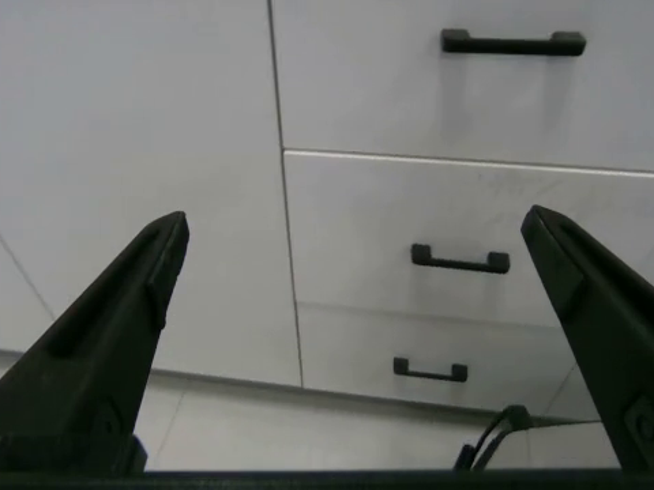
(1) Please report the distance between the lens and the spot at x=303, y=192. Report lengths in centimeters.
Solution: 45.5 centimeters
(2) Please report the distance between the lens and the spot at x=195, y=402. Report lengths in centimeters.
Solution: 75.7 centimeters
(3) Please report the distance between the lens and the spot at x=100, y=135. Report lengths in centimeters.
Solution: 44.3 centimeters
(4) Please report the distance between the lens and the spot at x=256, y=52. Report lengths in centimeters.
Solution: 37.4 centimeters
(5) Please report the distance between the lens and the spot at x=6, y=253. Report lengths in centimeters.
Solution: 57.1 centimeters
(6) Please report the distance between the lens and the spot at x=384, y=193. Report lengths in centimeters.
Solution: 44.4 centimeters
